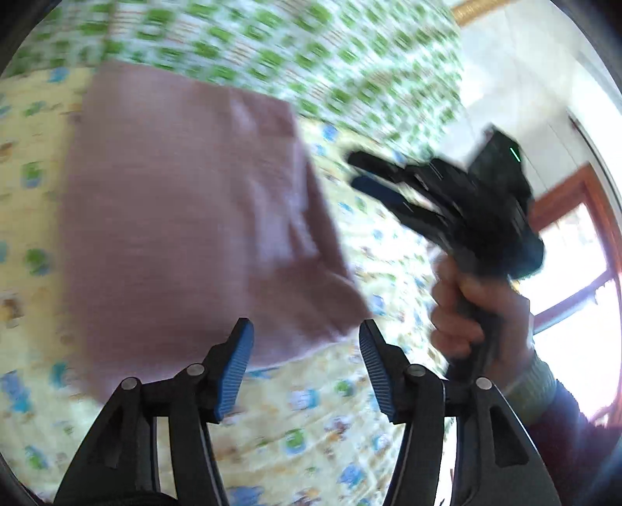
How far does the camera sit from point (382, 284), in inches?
12.5 in.
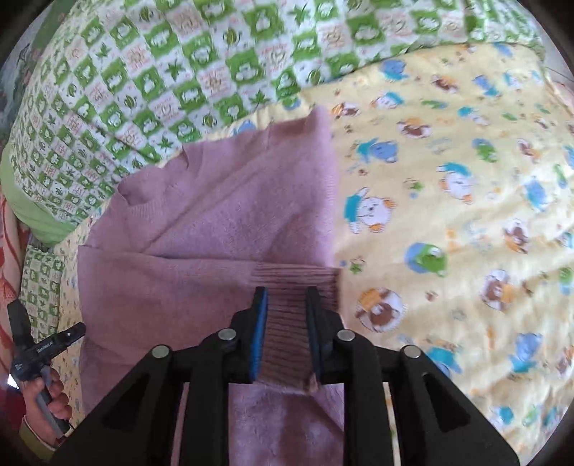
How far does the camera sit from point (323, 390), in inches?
4.1 in.
